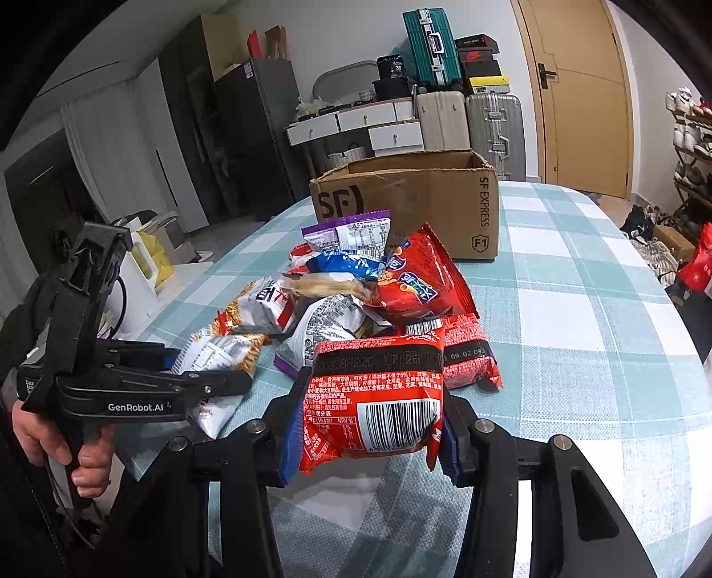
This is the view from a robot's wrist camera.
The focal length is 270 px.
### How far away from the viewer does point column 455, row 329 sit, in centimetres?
18.3 centimetres from the camera.

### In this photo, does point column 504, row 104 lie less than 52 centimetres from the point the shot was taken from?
no

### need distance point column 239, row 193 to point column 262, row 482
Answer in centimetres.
Close to 309.5 centimetres.

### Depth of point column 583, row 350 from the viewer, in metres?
Looks like 0.173 metres.

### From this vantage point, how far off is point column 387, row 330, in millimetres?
Maybe 200 millimetres.

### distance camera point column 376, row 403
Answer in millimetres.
Depth: 93 millimetres.

